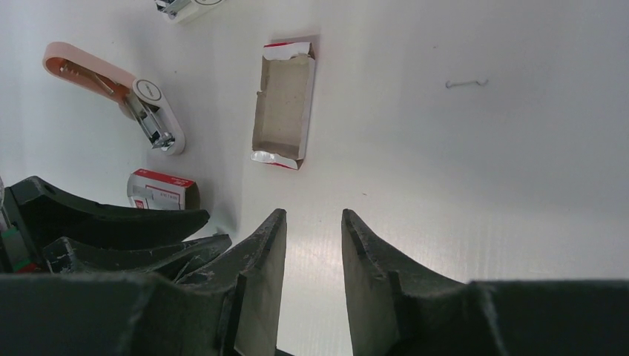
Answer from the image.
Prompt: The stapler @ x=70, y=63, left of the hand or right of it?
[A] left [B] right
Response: [A] left

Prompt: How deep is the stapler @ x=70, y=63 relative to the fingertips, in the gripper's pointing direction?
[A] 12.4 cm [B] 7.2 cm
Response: [A] 12.4 cm

